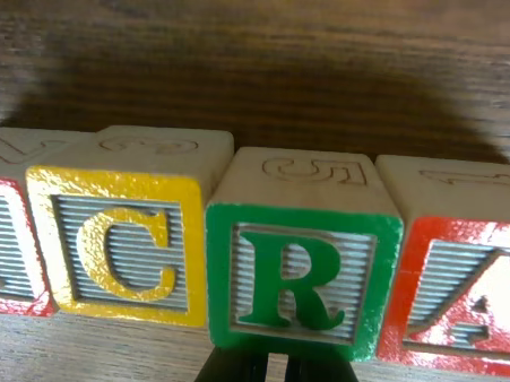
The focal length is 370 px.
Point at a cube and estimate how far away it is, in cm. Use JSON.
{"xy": [120, 191], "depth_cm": 5.8}
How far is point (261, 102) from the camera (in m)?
0.08
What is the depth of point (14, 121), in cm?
8.7
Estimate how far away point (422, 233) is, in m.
0.06
